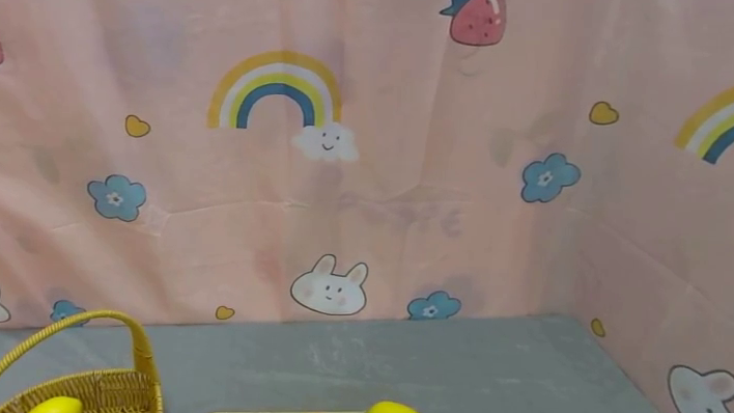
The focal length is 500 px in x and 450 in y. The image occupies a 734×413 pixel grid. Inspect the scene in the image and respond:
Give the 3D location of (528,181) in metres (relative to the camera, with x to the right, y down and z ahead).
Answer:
(0.217, -0.038, 0.778)

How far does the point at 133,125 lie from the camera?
0.602 m

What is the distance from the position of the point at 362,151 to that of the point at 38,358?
588 mm

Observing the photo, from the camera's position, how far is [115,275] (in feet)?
2.273

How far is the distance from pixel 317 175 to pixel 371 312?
0.906 feet

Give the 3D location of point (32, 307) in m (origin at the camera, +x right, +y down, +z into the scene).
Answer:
(-0.512, 0.176, 0.681)

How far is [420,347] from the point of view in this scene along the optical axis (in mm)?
794

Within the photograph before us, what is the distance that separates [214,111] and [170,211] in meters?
0.171

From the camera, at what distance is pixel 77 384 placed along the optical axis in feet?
1.891

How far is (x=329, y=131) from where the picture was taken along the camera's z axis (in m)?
0.689

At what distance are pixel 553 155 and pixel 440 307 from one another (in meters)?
0.299

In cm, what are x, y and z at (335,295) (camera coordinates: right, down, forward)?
(-5.0, 15.7, 80.8)

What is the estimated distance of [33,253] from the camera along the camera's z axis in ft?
2.075

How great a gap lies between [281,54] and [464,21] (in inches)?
8.86

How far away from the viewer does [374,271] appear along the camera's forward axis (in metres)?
0.805

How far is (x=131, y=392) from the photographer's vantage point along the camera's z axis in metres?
0.609

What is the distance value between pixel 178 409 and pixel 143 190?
0.328 meters

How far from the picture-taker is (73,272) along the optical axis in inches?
26.40
